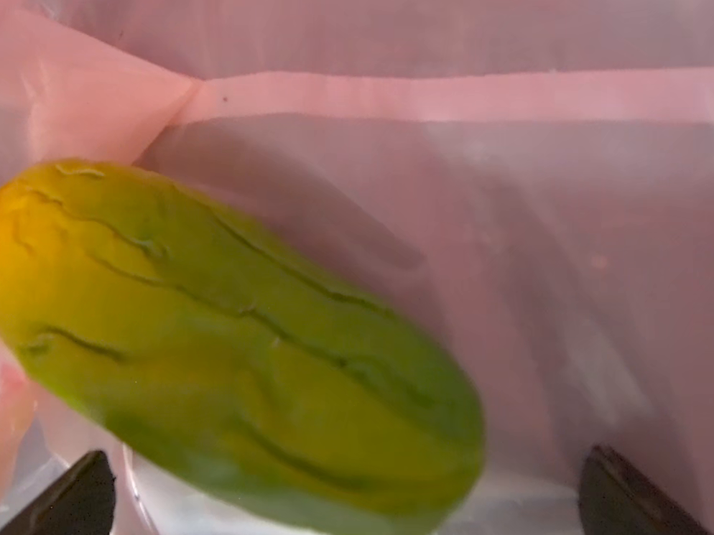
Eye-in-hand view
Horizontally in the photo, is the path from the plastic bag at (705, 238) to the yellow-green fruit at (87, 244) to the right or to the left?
left
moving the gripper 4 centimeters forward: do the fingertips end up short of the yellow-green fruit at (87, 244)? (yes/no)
no
